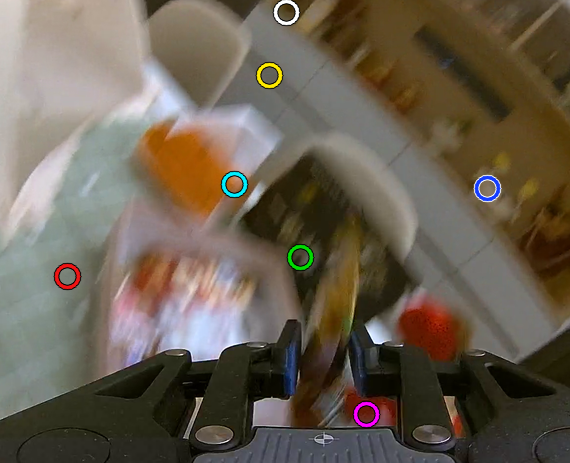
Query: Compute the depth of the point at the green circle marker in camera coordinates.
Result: ~497 mm
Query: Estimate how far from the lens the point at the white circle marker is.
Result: ~1349 mm
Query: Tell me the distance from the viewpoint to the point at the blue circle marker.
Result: ~1178 mm
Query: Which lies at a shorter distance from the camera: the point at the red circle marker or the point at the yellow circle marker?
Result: the point at the red circle marker
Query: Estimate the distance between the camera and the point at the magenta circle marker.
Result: ~400 mm
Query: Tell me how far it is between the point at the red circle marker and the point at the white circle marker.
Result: ~1428 mm
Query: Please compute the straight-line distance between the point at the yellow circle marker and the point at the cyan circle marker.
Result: ~1032 mm
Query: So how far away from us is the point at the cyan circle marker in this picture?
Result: ~463 mm
